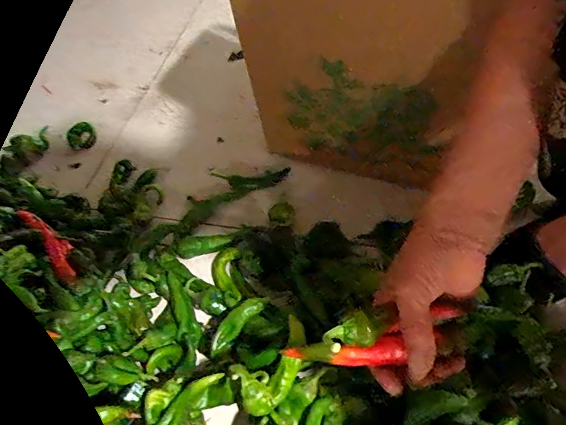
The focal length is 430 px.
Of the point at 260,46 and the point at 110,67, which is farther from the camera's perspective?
the point at 110,67

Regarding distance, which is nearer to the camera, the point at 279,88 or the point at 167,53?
the point at 279,88

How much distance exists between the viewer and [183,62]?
99.4 cm

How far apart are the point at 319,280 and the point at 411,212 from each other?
153mm

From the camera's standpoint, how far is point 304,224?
0.569 metres

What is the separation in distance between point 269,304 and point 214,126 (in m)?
0.436

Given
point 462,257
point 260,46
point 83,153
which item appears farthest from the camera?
point 83,153

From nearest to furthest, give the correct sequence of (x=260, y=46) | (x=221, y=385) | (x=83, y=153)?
(x=221, y=385), (x=260, y=46), (x=83, y=153)

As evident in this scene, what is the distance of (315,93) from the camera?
55.3cm

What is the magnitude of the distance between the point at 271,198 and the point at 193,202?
0.125 m

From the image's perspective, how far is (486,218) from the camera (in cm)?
34.1

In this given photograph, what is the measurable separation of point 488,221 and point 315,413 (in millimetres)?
232

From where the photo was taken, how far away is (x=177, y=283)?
550mm

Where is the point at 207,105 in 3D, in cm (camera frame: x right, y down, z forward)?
(-21.5, -30.4, 122.8)

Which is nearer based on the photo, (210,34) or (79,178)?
(79,178)

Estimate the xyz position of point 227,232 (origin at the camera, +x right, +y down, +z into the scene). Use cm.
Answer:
(-7.9, 2.8, 60.7)

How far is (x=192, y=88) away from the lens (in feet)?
3.667

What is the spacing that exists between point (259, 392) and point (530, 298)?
294mm

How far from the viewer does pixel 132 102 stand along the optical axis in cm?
85.8

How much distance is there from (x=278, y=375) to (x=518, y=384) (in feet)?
0.729

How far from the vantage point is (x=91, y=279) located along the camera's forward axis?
1.785 ft

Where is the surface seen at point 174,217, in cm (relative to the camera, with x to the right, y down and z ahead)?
(-16.1, 0.7, 64.1)

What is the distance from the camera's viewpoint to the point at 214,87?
46.52 inches
